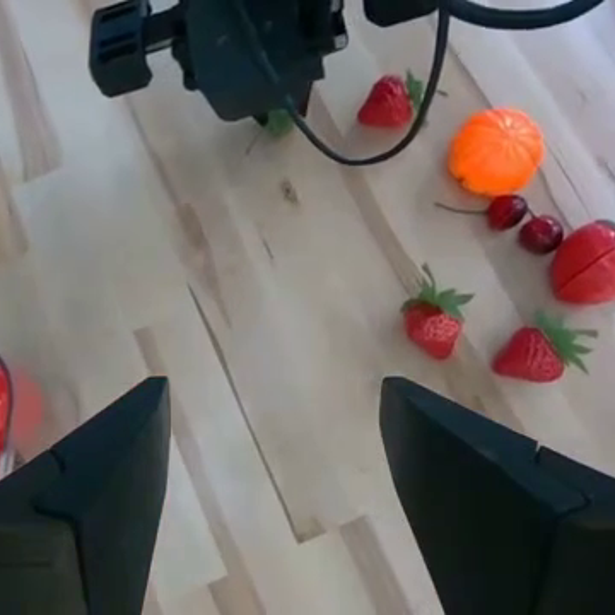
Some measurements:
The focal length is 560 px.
If the dark red berry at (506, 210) slides left in the image, does the sideways gap between it and the small red strawberry at (393, 101) get smaller?
A. yes B. no
A
If objects in the photo were listed from top to bottom, which of the small red strawberry at (393, 101) or the dark red berry would come later?
A. the small red strawberry B. the dark red berry
B
Counting items across the picture from one side, which side, left or right, should you count from for the small red strawberry at (393, 101) to be counted after the dark red berry?
A. right B. left
A
A graduated filter darkens the photo progressively toward its top edge. Which of the small red strawberry at (393, 101) or the large toy strawberry at (598, 265) gets darkened more?
A. the small red strawberry B. the large toy strawberry
A
